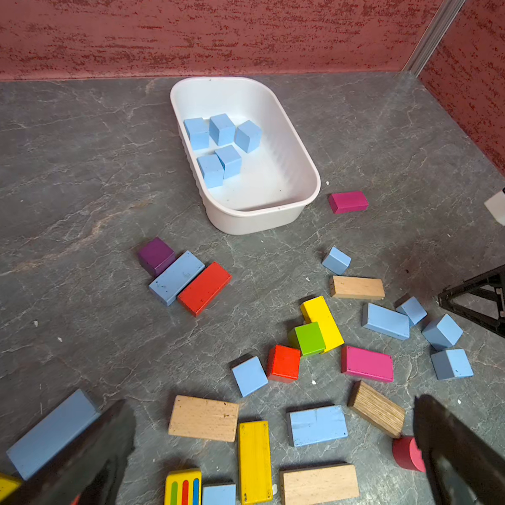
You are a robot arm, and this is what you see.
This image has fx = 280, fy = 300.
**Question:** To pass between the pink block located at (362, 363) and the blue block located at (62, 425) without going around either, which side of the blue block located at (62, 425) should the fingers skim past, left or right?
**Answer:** right

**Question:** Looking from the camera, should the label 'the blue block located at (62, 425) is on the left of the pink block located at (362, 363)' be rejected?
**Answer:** no

